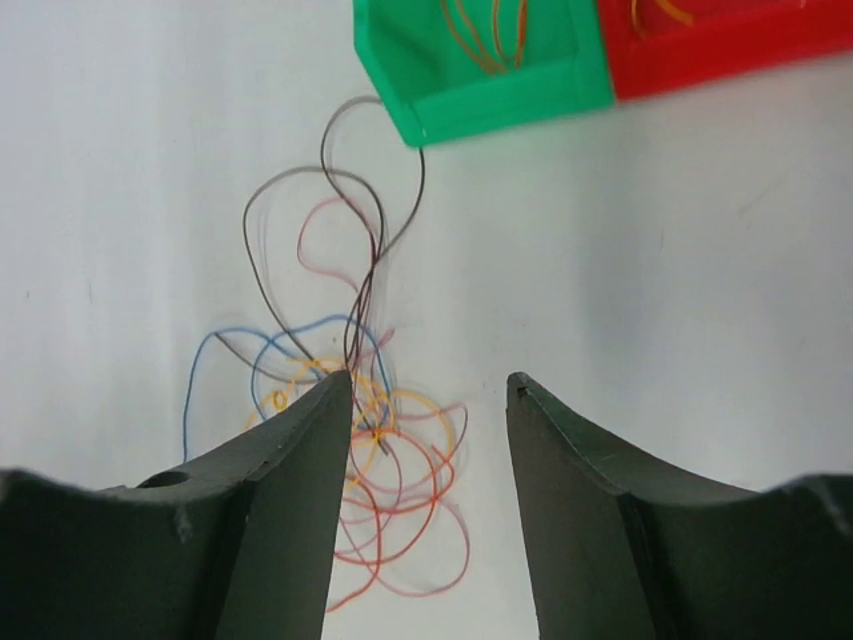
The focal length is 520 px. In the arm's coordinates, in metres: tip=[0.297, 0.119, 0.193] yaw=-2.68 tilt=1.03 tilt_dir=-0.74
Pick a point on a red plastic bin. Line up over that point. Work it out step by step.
Red plastic bin: pixel (736, 36)
Going straight down, the gripper lands at: (584, 363)
Gap right in the image ≈ 0.080 m
Gap up in the image ≈ 0.140 m
Image right, in the arm's axes = (cos(yaw), sin(yaw)) = (cos(-2.68), sin(-2.68)) = (-0.895, -0.445)
Image up, in the arm's axes = (-sin(yaw), cos(yaw)) = (0.445, -0.895)
Move = gap right × image right + gap up × image up = 0.080 × (-0.895, -0.445) + 0.140 × (0.445, -0.895) = (-0.009, -0.161) m
Goal = tip + move = (0.297, 0.119) + (-0.009, -0.161) = (0.288, -0.042) m
Length of the move = √((-0.009)² + (-0.161)²) = 0.161 m
Lined up to begin with (within 0.02 m)? 0.161 ≥ 0.02, so no
